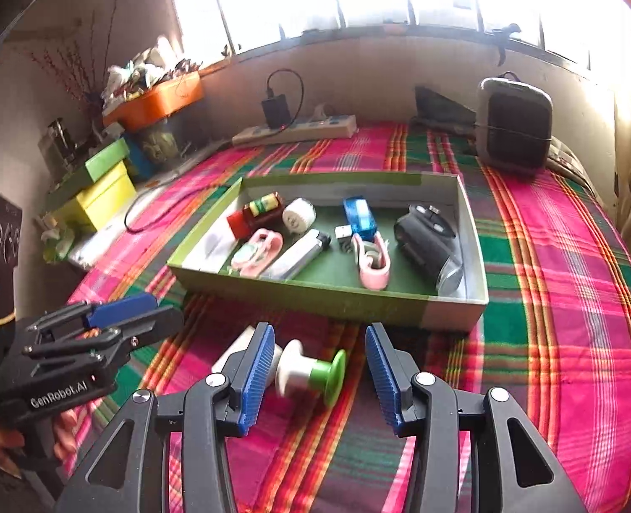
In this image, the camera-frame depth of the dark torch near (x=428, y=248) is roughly 16.8 cm.
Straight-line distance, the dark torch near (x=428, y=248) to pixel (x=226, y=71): 63.0 cm.
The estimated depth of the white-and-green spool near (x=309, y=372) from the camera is 12.6 cm.
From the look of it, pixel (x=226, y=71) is 49.0 cm from the camera.
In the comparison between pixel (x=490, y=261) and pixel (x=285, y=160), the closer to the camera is pixel (x=490, y=261).
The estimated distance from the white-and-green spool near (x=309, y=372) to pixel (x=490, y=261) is 17.0 cm.
